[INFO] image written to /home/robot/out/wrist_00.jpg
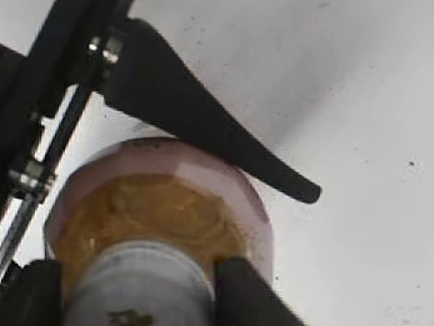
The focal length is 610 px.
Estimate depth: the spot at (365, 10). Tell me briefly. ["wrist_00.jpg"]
Roughly 31.6 cm from the viewpoint.
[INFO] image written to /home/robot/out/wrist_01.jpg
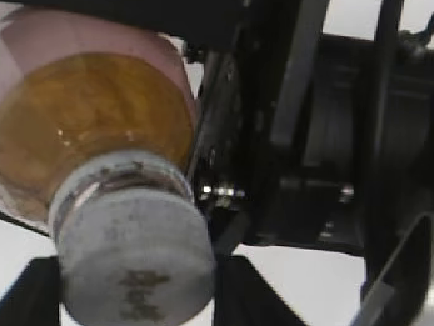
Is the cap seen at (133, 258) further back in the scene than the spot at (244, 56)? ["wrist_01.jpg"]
no
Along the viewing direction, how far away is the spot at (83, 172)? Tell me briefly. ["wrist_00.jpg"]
15.7 cm from the camera.
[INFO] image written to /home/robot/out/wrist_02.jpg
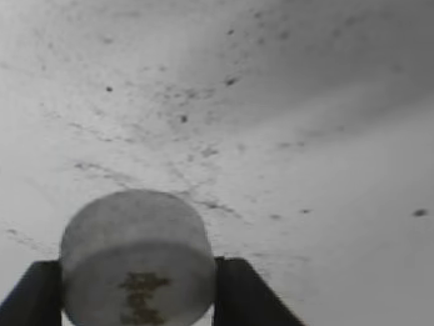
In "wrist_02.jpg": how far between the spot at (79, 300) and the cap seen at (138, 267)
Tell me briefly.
About 1.3 cm.
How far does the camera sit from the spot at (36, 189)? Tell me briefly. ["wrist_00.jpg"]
Around 14.3 cm.
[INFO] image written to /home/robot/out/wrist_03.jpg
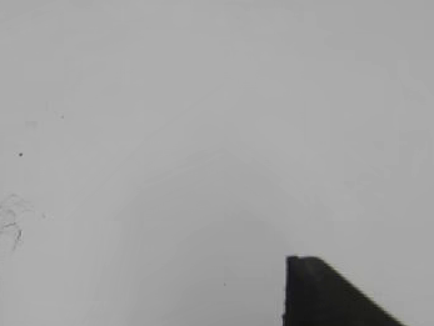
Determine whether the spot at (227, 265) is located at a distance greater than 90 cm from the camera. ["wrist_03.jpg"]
no
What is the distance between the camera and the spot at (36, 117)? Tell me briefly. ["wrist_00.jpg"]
Around 15.3 cm.
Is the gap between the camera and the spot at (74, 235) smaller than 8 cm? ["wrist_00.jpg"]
no
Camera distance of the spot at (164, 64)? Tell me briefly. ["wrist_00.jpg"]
15.7 cm from the camera.
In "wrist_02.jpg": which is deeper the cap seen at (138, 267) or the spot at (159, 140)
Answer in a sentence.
The more distant is the spot at (159, 140).
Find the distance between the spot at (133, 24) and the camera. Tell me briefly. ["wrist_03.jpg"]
Somewhere near 52.1 cm.
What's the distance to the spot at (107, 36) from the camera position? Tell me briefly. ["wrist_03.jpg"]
Looks like 51.0 cm.
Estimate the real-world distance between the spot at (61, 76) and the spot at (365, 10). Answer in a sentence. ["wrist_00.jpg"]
My estimate is 20.1 cm.
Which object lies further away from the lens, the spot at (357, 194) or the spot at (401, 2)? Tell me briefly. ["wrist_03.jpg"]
Probably the spot at (401, 2).
